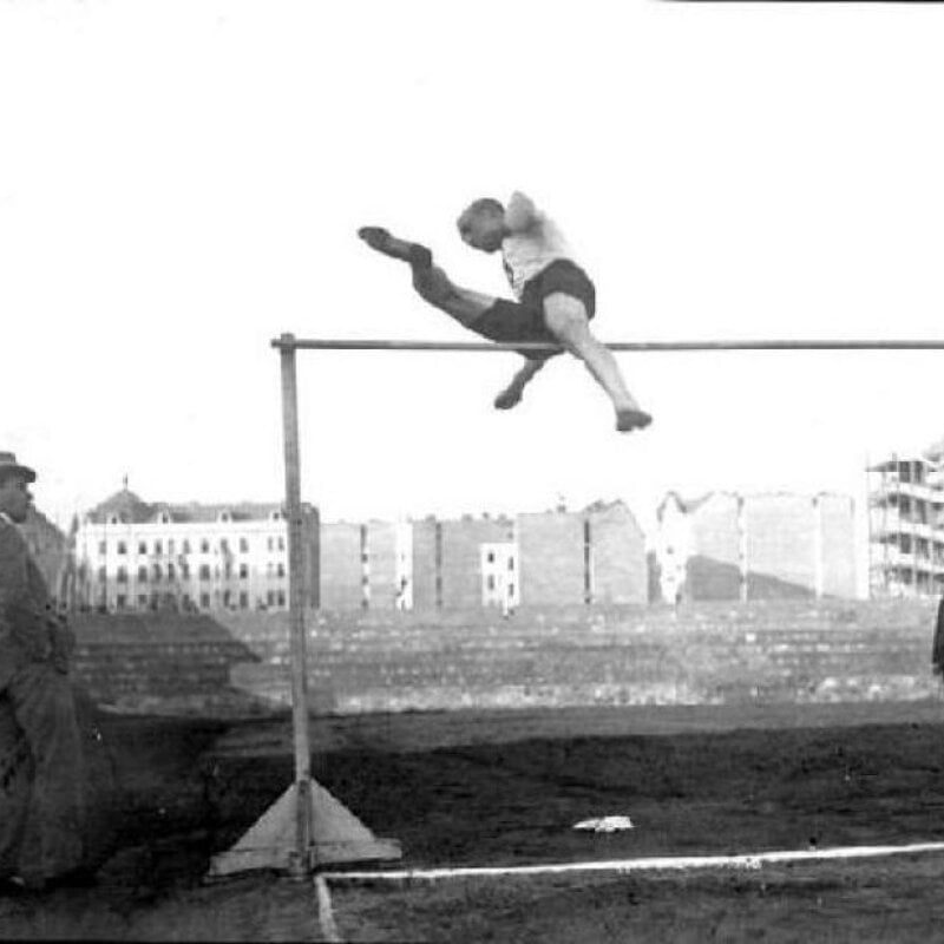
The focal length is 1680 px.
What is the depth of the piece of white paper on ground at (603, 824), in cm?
968.8
